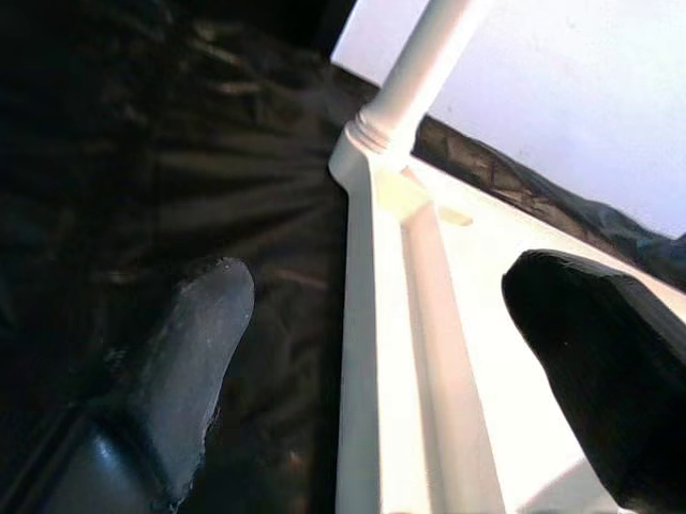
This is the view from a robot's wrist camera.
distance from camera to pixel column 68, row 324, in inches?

6.1 inches

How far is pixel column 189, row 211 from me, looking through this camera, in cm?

22.9 centimetres

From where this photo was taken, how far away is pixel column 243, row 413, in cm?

16.1 centimetres

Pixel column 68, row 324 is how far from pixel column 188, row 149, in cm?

14.7 centimetres

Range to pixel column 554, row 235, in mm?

452 millimetres

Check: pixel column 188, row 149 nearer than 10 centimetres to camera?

no

